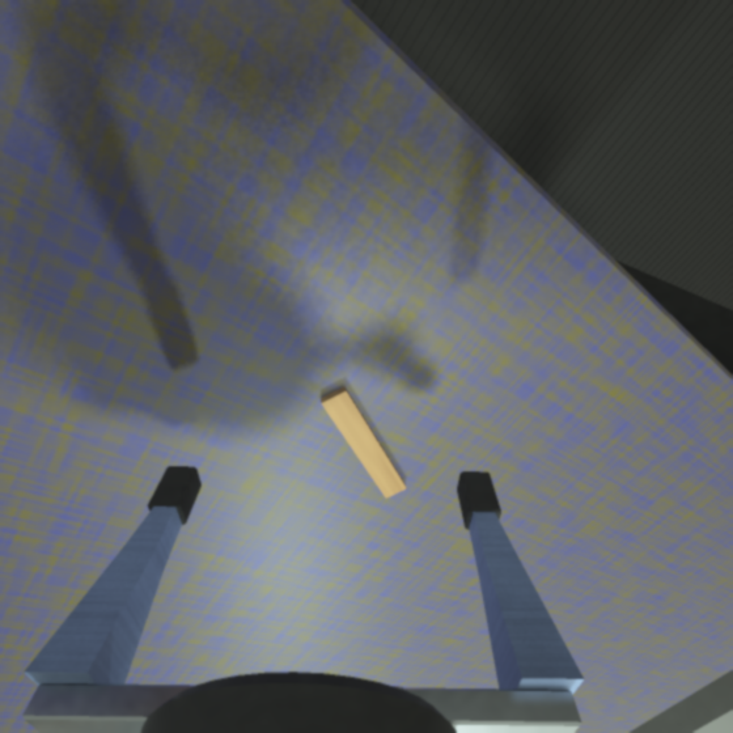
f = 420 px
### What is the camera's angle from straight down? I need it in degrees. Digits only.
33

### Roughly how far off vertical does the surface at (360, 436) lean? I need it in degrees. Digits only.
90

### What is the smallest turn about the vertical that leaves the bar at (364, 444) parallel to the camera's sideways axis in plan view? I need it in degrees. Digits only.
65

